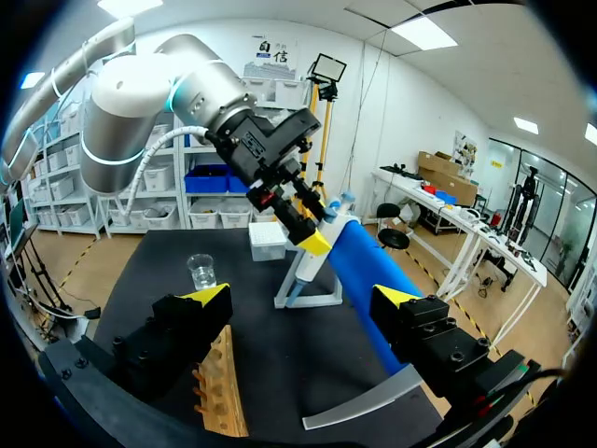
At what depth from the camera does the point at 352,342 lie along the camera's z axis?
349mm

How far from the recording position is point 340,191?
268.5 cm

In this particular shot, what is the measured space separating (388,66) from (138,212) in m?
3.67

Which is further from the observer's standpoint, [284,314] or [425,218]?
[425,218]

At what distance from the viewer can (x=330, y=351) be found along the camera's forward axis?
1.077ft

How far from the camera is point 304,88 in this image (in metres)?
1.49

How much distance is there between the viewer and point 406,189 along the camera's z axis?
1846 mm

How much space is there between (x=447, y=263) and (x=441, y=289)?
42.4cm

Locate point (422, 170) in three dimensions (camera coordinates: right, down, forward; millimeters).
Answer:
(2012, -804, 2814)

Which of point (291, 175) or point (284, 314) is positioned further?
point (284, 314)

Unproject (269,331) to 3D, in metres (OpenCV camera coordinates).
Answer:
(-0.071, 0.240, 0.362)

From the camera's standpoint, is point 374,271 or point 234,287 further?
point 234,287

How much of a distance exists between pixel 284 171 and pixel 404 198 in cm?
317.6

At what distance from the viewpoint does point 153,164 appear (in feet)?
5.73

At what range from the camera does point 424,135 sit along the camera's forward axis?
2.66 metres

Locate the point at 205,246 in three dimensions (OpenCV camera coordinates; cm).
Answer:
(-32.6, 9.7, 60.0)

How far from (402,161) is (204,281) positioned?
314.9cm

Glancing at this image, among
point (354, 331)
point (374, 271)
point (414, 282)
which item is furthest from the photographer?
point (414, 282)

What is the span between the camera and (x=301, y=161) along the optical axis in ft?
5.67

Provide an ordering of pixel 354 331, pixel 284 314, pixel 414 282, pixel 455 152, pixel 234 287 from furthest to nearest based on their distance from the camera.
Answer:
pixel 455 152, pixel 414 282, pixel 234 287, pixel 284 314, pixel 354 331

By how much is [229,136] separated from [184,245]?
536 mm

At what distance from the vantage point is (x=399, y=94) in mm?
2254

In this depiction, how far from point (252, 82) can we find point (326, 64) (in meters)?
0.65
